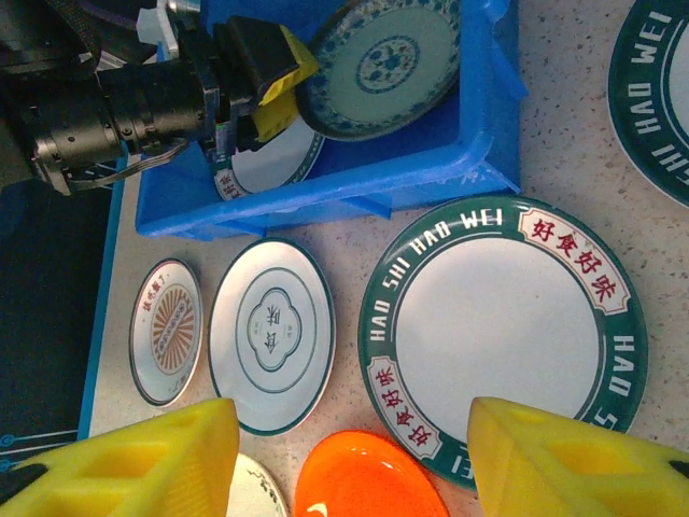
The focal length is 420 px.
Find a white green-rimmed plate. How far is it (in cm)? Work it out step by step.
Location: (496, 298)
Edges: (365, 382), (628, 281)
Size in the image = √((628 - 365)² + (382 - 281)²) = 282 px
Real size ≈ 17.7 cm
Distance from the camera = focal length × real size / size in the image = 420 × 17.7 / 282 = 26.4 cm
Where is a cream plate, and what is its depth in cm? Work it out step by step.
Location: (168, 318)
Edges: (158, 405), (173, 260)
Size in the image = √((173 - 158)² + (405 - 260)²) = 146 px
Real size ≈ 17.6 cm
Distance from the camera = focal length × real size / size in the image = 420 × 17.6 / 146 = 50.6 cm
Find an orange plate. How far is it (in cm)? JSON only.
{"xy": [355, 474], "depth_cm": 31.2}
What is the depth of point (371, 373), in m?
0.306
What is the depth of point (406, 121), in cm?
29.9
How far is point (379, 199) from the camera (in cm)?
28.7
